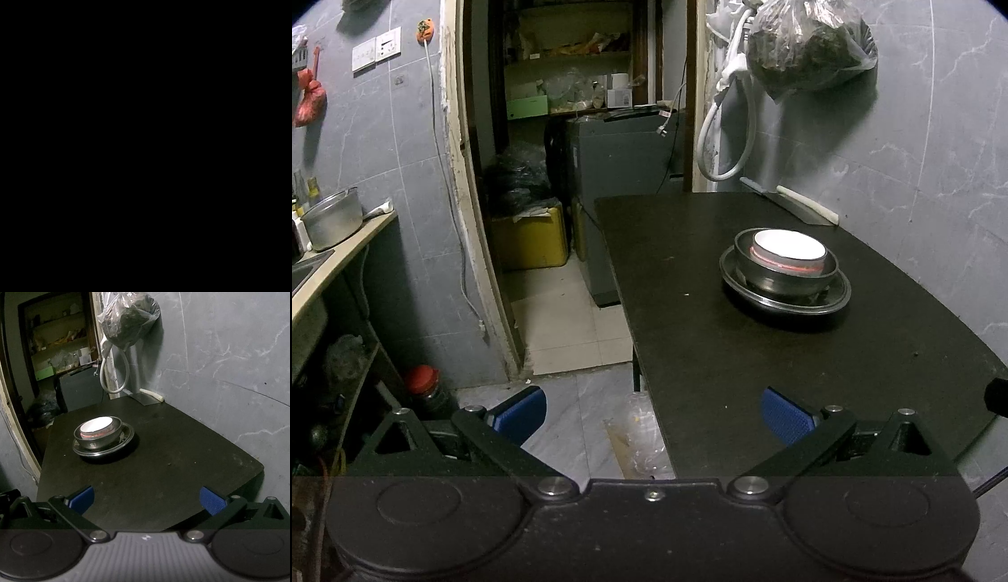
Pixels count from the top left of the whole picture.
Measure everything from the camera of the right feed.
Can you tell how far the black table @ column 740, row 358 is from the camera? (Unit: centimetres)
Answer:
30.7 centimetres.
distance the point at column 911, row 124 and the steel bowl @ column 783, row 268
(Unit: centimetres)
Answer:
40.1 centimetres.
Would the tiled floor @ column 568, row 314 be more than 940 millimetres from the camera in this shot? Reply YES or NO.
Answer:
YES.
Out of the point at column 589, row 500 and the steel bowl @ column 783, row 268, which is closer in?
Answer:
The point at column 589, row 500.
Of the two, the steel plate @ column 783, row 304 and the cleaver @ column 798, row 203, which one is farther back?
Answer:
The cleaver.
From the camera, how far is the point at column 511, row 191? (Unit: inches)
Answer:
63.1 inches.
